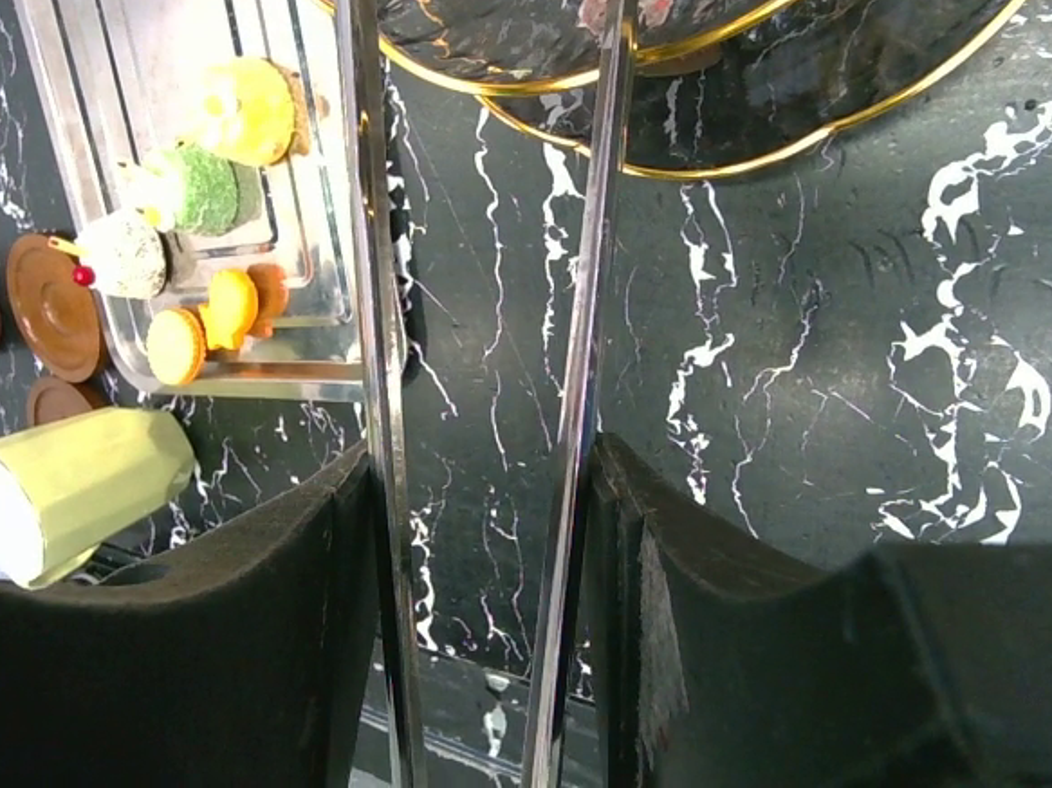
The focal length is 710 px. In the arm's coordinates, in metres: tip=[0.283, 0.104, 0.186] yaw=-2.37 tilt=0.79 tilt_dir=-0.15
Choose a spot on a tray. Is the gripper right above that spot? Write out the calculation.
Tray: at (130, 8)
Where the gripper would land: (710, 305)
Error right in the picture ≈ -0.343 m
Error up in the picture ≈ 0.138 m
Picture right, in the arm's axes = (cos(yaw), sin(yaw)) = (cos(-2.37), sin(-2.37)) = (-0.717, -0.697)
Picture up, in the arm's axes = (-sin(yaw), cos(yaw)) = (0.697, -0.717)
Move = error right * picture right + error up * picture up = -0.343 * (-0.717, -0.697) + 0.138 * (0.697, -0.717) = (0.342, 0.140) m
Target = tip + move = (0.283, 0.104) + (0.342, 0.140) = (0.625, 0.244) m
Length of the move = sqrt(0.342^2 + 0.140^2) = 0.370 m
Lined up (within 0.02 m)? 0.370 >= 0.02, so no
